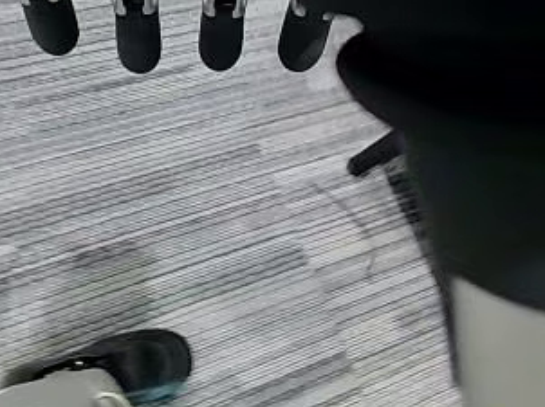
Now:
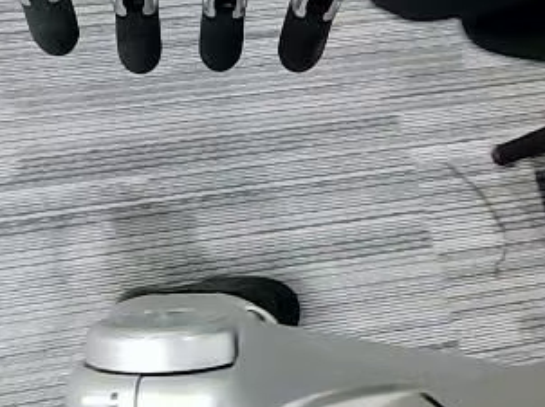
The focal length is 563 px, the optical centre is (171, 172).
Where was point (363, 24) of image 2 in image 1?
hidden
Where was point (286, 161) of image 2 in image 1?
[159, 204]
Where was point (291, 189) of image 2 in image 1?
[168, 232]
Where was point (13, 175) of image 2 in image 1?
out of view
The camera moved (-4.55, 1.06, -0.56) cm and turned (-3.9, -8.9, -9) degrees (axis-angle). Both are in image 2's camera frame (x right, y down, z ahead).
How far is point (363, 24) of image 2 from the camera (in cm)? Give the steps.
In image 1: hidden, so can't triangulate
Estimated depth ≈ 64.7 cm
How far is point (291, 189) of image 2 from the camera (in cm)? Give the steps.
In image 1: (168, 232)
Lens distortion: small
Without the rotation = (168, 232) rotated by (3.9, 8.9, 9) degrees = (249, 200)
Disparity in x = 249 - 291 = -42 px
Pixels from centre = 249 - 171 = 78 px
Depth = (focal length × move right - pixels from centre × move ahead) / disparity = (563 × (-4.55) - 78 × (-0.56)) / (-42) = (-2561.65 - (-43.68)) / (-42) = -2517.97 / (-42) = 60.0 cm
